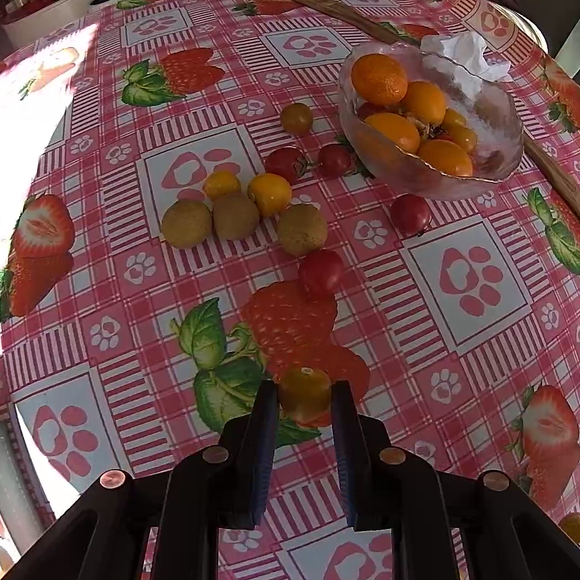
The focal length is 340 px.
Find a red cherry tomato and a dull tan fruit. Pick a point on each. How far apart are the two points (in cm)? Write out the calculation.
Red cherry tomato: pixel (321, 269), depth ≈ 16.1 cm
Dull tan fruit: pixel (303, 225), depth ≈ 16.3 cm
Gap in the image plane ≈ 2.4 cm
Depth gap = 16.3 - 16.1 = 0.2 cm
Total distance = √(gap in the image plane² + depth gap²) = √(2.4² + 0.2²) = 2.4 cm
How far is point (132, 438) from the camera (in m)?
0.145
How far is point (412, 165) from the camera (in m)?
0.153
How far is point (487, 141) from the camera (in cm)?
20.1
